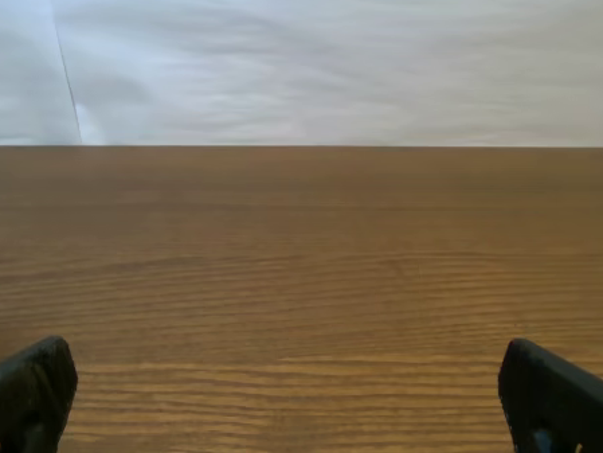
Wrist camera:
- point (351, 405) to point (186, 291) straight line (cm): 16.6
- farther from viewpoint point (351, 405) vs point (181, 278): point (181, 278)
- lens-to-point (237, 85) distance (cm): 57.6
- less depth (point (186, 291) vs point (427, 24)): point (186, 291)
